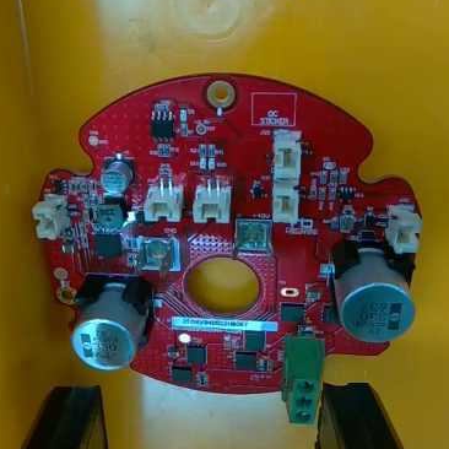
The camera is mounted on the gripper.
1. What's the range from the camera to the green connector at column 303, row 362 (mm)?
120
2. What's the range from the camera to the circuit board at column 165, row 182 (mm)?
112
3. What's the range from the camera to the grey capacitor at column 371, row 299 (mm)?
101
